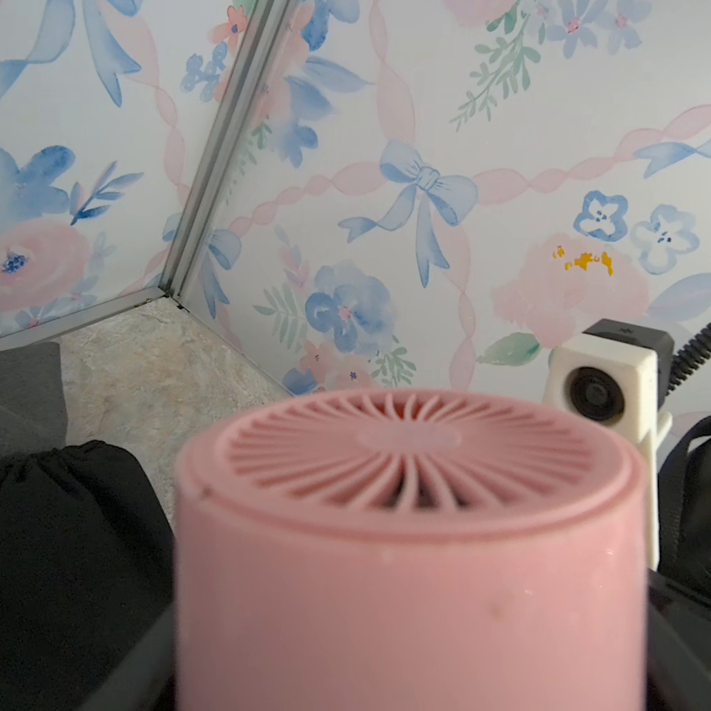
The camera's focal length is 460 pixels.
Q: Looking down from my wrist, is the black pouch at [52, 542] off to my left? (yes/no)
A: yes
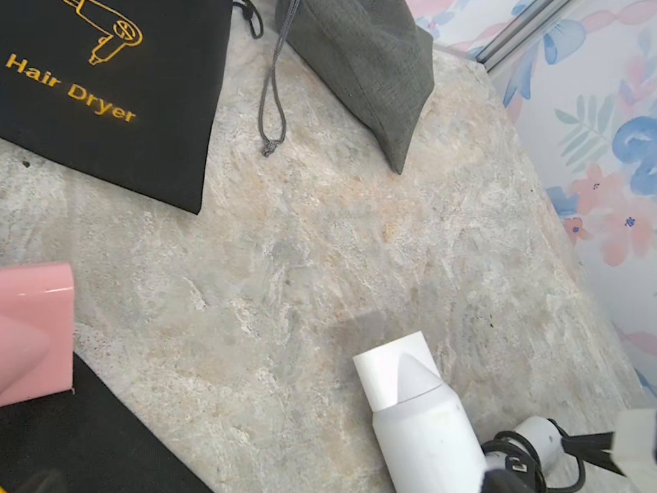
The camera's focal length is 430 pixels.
Q: Looking down from my wrist, is the grey pouch at [344, 20] off to my left? (yes/no)
A: no
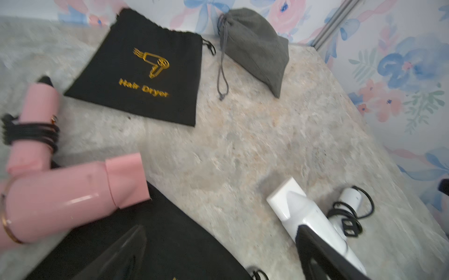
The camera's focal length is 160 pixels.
Q: Looking down from my wrist, is the back black pouch at [139, 77] off to my left? (yes/no)
A: yes
